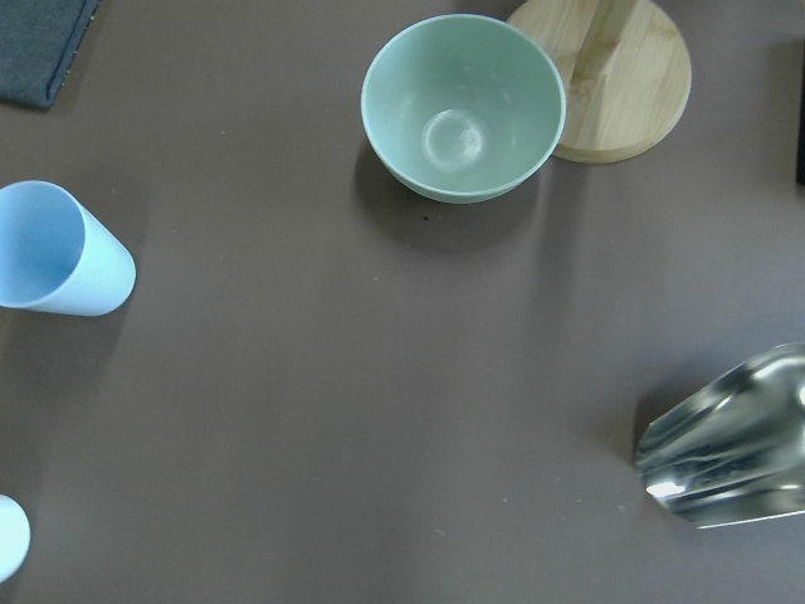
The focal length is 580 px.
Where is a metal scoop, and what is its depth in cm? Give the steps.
Location: (720, 459)
Edges: (720, 378), (720, 525)
Size in pixels = 525 - 378 = 147 px
Actual size ≈ 9.1 cm
Depth = focal length × actual size / size in pixels = 580 × 9.1 / 147 = 35.9 cm
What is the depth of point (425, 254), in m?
0.421
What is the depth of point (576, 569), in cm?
37.2
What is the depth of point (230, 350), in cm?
40.9
